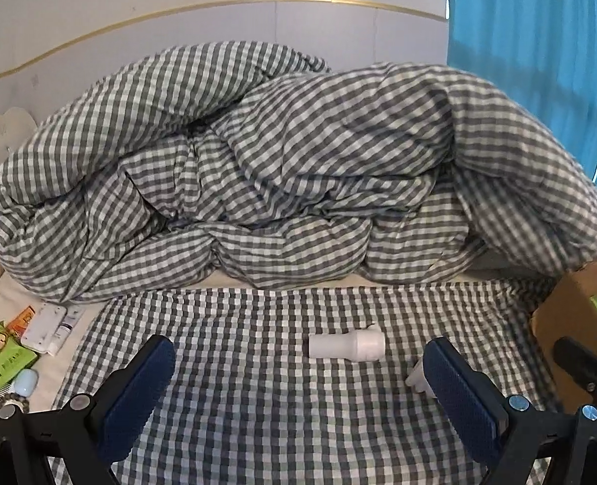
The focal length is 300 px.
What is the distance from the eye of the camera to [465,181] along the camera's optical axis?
416 millimetres

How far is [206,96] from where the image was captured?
0.40 meters

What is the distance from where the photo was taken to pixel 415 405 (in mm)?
315

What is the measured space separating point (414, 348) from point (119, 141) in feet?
1.64

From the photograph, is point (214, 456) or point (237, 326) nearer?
point (214, 456)

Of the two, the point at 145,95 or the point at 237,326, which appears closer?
the point at 145,95

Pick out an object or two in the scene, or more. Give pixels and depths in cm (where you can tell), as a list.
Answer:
- brown cardboard box (575, 323)
- white plastic bottle (346, 346): 36.3 cm
- heaped checked duvet (289, 172): 38.5 cm
- blue curtain (555, 63)
- flat checked sheet (260, 432): 28.9 cm

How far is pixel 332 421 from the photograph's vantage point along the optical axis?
302 millimetres

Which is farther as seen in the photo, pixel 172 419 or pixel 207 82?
pixel 207 82

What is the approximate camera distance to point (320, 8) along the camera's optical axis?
0.93 metres

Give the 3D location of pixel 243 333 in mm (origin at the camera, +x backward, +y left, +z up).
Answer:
(-411, 78, -128)

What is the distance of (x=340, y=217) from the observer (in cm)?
46.3

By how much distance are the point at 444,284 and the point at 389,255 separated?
0.355 ft

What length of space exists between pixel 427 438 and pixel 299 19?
4.277 ft

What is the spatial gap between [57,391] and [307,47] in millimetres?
1292

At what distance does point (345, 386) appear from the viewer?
13.63 inches

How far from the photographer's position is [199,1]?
0.87m

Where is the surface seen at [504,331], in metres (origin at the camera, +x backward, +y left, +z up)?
(-0.383, -0.326, -0.138)
